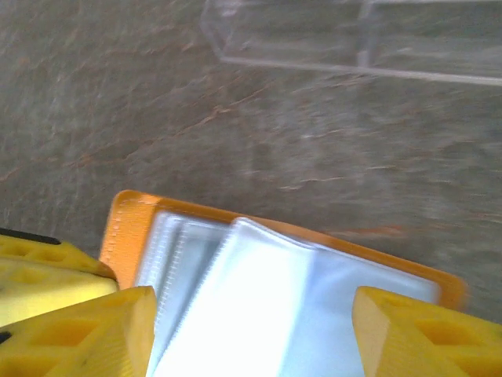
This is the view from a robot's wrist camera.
**tool tip to the card holder at (127,228), distance please**
5.7 cm

